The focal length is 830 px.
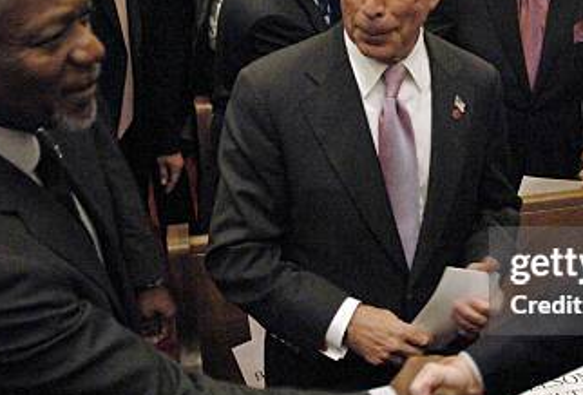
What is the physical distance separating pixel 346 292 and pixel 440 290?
21 cm

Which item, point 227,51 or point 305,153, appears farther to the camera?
point 227,51

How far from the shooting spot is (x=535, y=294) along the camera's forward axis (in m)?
1.76

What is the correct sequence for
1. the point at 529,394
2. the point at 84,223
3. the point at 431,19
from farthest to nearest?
1. the point at 431,19
2. the point at 529,394
3. the point at 84,223

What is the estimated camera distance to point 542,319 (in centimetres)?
170

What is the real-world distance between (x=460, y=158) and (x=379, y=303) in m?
0.36

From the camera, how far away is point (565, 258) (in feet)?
6.75

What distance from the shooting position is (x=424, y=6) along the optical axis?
180cm

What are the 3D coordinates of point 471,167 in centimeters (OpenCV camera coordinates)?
(41, -7, 185)

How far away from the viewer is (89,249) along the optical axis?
151 cm

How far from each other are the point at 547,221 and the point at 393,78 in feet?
2.97

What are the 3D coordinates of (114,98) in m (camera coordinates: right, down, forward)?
(-0.69, -0.39, 3.37)

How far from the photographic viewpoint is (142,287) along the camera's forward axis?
2.32m

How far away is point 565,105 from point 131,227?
1.65 metres

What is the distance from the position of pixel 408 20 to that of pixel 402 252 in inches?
19.7

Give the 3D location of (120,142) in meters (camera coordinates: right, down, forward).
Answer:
(-0.70, -0.23, 3.56)

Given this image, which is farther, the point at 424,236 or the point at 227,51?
the point at 227,51

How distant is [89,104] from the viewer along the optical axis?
1558 millimetres

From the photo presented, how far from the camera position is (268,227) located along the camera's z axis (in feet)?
5.91

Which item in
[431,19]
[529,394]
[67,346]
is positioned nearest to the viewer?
[67,346]

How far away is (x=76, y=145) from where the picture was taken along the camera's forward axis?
6.02 feet

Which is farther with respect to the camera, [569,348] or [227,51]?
[227,51]

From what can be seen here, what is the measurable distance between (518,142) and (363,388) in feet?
4.82
